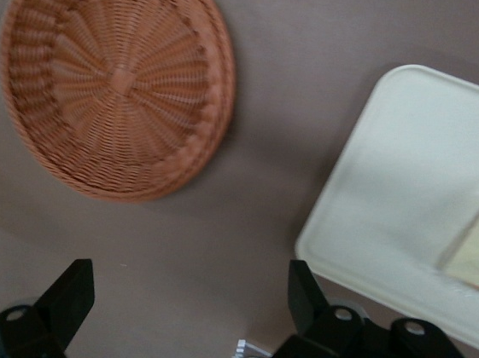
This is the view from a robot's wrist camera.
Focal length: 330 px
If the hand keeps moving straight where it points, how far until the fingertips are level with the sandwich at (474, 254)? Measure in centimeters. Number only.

19.6

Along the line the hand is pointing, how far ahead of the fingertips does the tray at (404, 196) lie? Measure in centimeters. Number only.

21.1

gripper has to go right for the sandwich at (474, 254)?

Yes.

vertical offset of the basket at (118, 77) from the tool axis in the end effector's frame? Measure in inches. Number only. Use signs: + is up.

4.3

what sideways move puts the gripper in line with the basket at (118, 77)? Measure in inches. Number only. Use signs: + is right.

-4.4

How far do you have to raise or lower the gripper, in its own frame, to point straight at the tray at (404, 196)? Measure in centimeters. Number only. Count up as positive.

-2.7

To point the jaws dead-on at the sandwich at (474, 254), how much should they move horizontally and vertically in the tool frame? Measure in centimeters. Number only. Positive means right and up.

(30.4, -9.1)

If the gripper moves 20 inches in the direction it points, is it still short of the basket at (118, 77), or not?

No.

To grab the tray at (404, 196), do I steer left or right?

right

